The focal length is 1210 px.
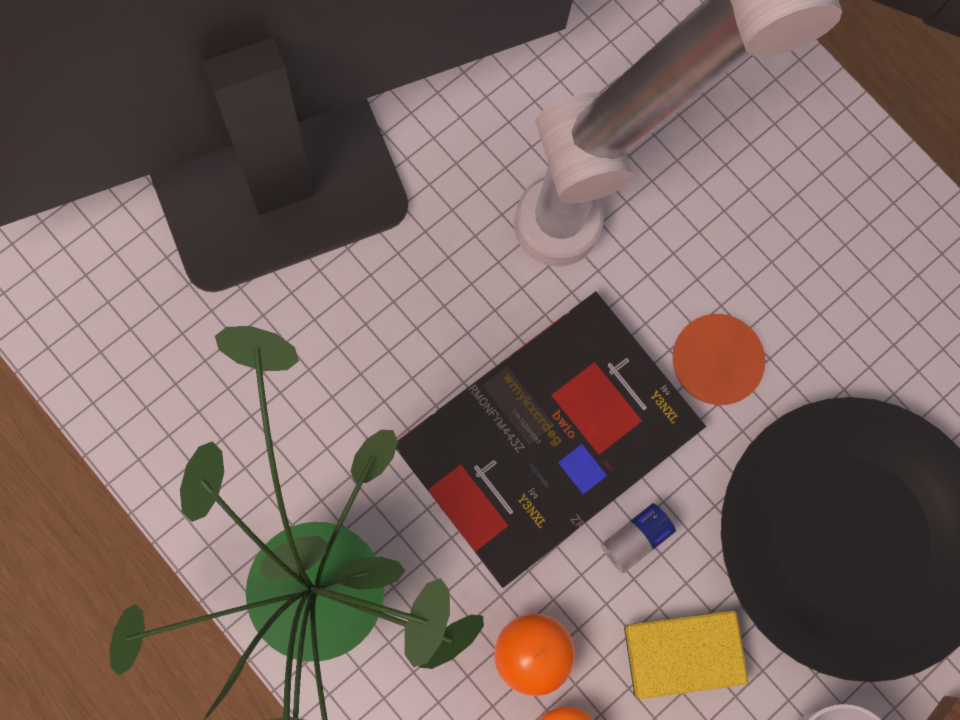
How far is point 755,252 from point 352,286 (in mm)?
390

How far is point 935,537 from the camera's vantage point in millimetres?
1115

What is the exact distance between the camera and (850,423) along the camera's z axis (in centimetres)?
112.4

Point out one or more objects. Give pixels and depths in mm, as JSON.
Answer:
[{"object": "plate", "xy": [849, 538], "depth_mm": 1112}, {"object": "monitor", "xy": [161, 111], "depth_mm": 934}]

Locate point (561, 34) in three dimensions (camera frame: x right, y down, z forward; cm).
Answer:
(8.2, -32.6, 121.1)

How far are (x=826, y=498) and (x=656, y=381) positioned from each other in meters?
0.191

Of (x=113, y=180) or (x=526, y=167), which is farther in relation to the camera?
(x=526, y=167)

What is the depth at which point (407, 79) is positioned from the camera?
3.451 feet

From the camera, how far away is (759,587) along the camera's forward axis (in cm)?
108.7

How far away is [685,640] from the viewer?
1.063m

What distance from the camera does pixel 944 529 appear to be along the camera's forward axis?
111.5 cm

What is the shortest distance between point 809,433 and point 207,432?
55.4 cm

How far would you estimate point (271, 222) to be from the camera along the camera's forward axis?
1141mm

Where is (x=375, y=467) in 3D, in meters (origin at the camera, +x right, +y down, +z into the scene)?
(-0.078, 0.081, 0.909)

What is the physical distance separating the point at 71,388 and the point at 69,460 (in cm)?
81.1

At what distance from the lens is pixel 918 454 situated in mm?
1123

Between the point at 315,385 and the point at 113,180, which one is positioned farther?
the point at 315,385
